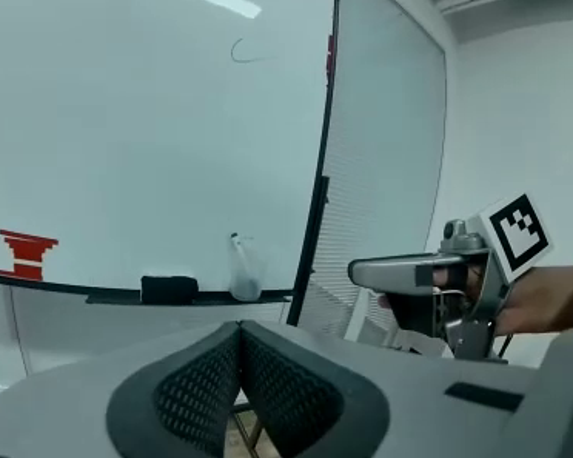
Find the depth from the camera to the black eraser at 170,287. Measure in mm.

431

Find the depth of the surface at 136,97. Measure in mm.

341

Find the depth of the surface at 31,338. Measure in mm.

355

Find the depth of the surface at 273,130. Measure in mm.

522

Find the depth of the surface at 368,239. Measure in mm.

1291

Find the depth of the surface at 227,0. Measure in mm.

385

